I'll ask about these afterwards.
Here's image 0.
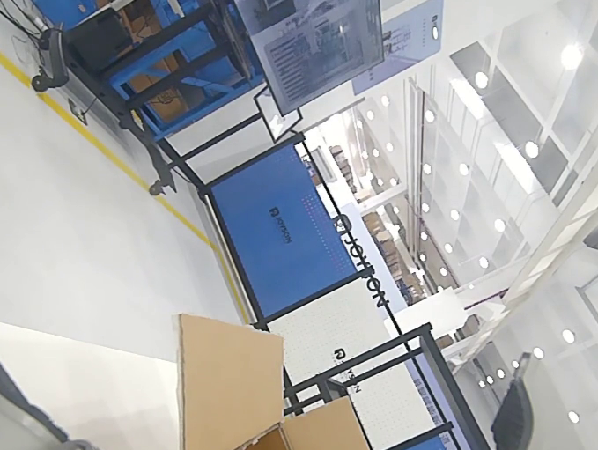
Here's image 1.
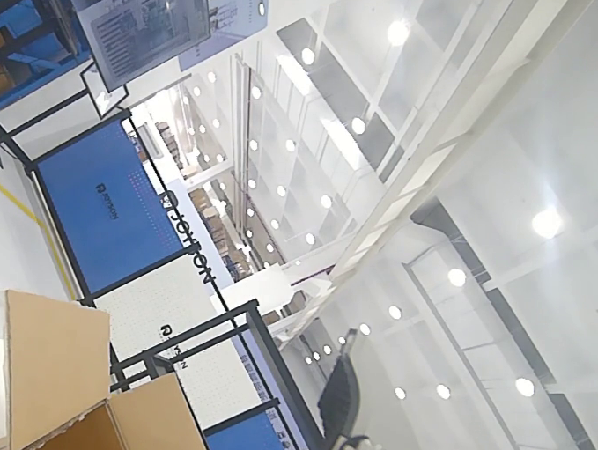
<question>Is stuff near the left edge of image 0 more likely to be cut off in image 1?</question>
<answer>yes</answer>
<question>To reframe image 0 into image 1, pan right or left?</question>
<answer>right</answer>
